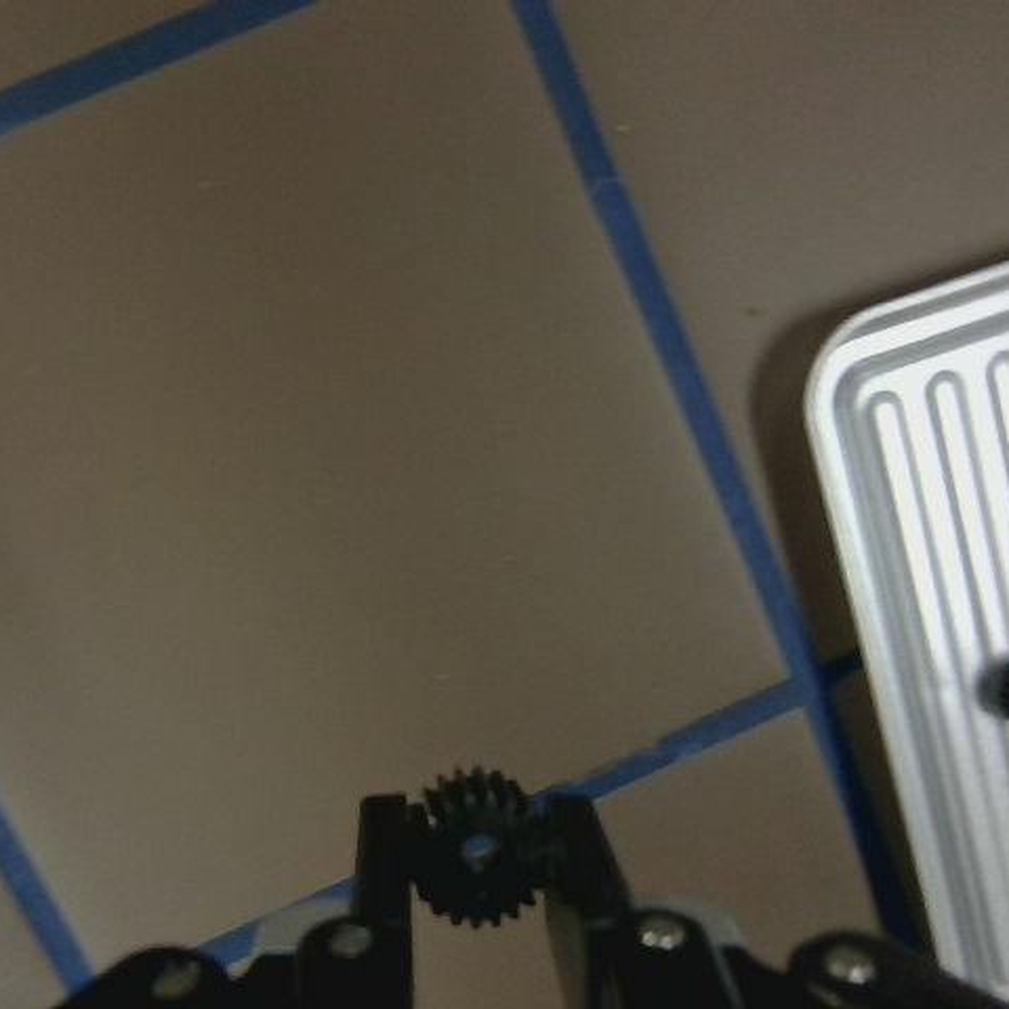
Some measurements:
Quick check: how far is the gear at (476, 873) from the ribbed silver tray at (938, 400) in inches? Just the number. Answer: 9.0
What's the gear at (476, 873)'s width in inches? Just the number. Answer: 0.7
